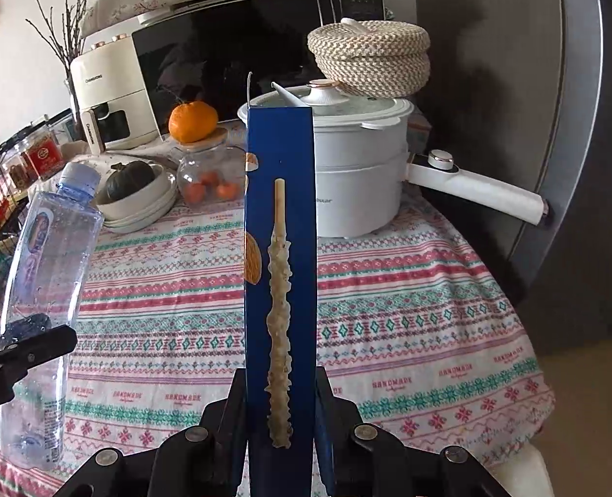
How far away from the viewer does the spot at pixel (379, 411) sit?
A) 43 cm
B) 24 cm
B) 24 cm
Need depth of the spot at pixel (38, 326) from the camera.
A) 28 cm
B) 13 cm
B) 13 cm
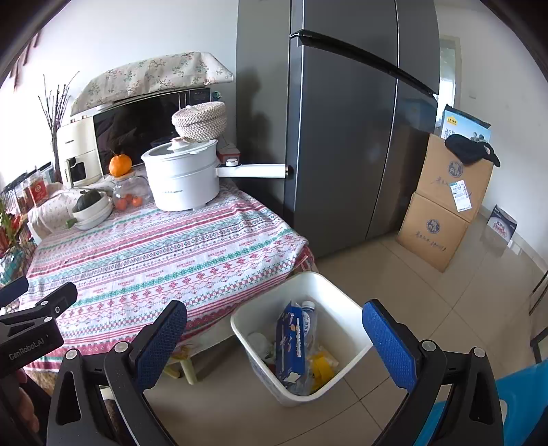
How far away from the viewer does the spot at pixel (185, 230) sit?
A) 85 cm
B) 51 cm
B) 51 cm
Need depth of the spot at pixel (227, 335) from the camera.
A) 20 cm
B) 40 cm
B) 40 cm
